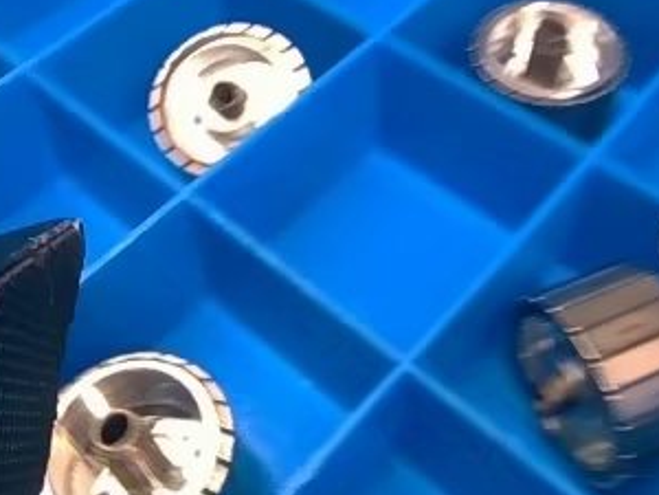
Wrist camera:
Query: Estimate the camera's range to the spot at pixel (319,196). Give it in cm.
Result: ~19.7 cm
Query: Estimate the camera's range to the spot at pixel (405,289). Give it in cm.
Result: ~18.7 cm
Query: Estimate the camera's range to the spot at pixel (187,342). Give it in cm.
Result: ~18.0 cm
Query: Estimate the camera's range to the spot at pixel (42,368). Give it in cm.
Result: ~8.9 cm
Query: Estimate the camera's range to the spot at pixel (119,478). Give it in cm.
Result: ~14.9 cm
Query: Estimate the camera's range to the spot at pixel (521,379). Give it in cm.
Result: ~17.1 cm
